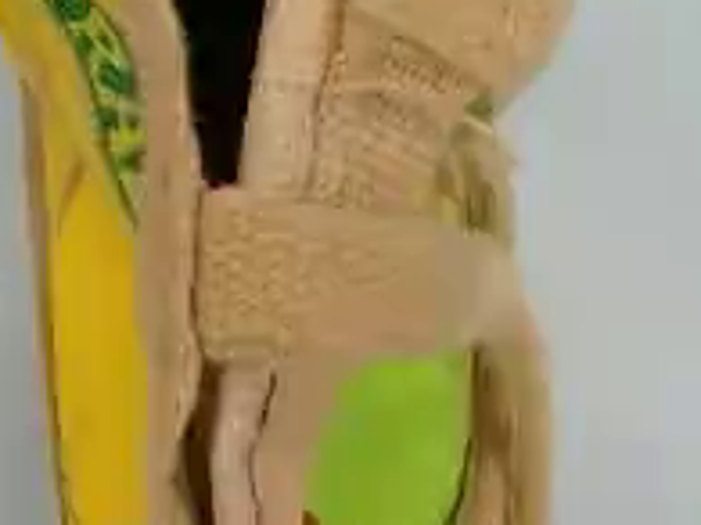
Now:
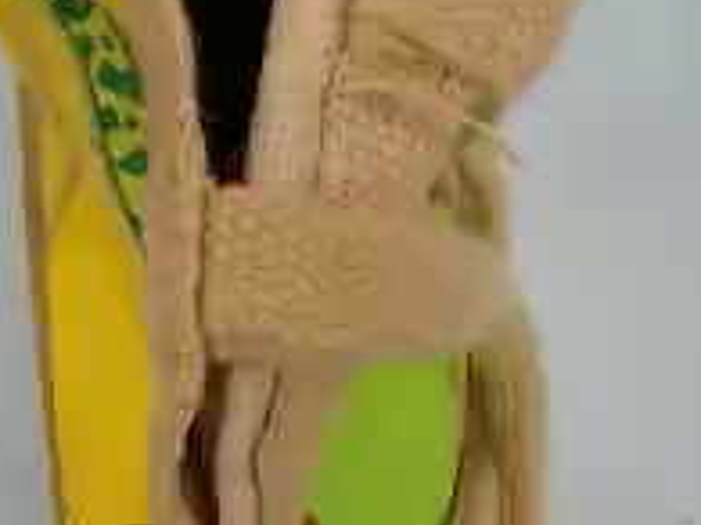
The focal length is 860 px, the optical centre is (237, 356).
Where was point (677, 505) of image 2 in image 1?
out of view
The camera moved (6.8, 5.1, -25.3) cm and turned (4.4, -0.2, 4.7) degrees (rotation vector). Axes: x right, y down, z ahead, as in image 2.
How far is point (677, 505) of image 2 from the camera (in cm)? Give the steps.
In image 1: out of view, so can't triangulate
Depth by eye ≈ 80.6 cm
